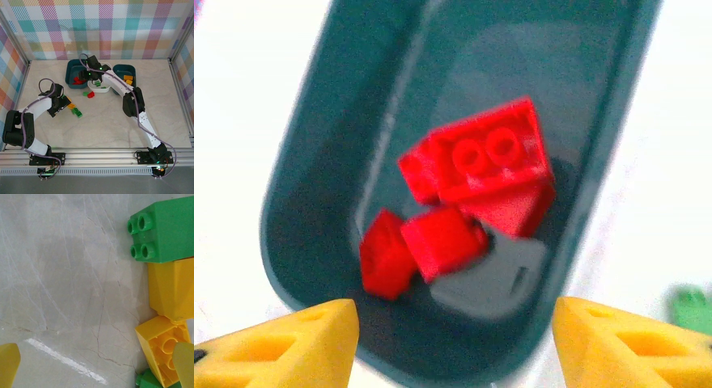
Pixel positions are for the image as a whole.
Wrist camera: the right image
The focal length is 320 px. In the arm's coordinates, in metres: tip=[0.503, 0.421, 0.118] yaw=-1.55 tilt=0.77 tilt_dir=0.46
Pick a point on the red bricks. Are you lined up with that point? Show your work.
Red bricks: at (469, 194)
Going straight down, the gripper lands at: (518, 292)
Offset right in the image ≈ -0.007 m
Offset up in the image ≈ 0.044 m
Image right, in the arm's axes = (cos(yaw), sin(yaw)) = (cos(-1.55), sin(-1.55)) = (0.021, -1.000)
Image up, in the arm's axes = (-sin(yaw), cos(yaw)) = (1.000, 0.021)
Move = offset right × image right + offset up × image up = -0.007 × (0.021, -1.000) + 0.044 × (1.000, 0.021) = (0.044, 0.008) m
Goal = tip + move = (0.503, 0.421) + (0.044, 0.008) = (0.547, 0.429) m
Distance to move = √(0.044² + 0.008²) = 0.045 m
Lined up (within 0.02 m)? 0.045 ≥ 0.02, so no
